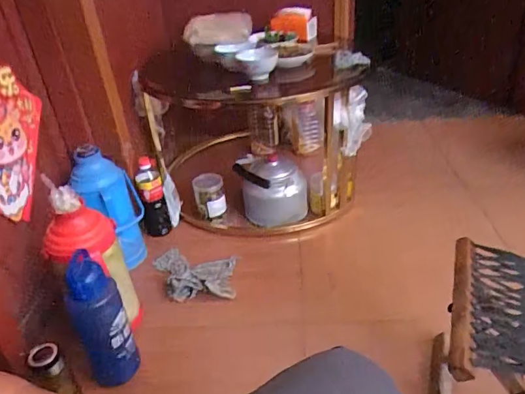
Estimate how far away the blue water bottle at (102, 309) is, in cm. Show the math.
Edge pixels: (76, 250), (121, 384)
Physical size ≈ 30.0 cm
Size in pixels = √((121 − 76)² + (384 − 250)²) = 141 px
Focal length ≈ 440 px
Depth = focal length × physical size ÷ size in pixels = 440 × 30.0 ÷ 141 = 93.6 cm
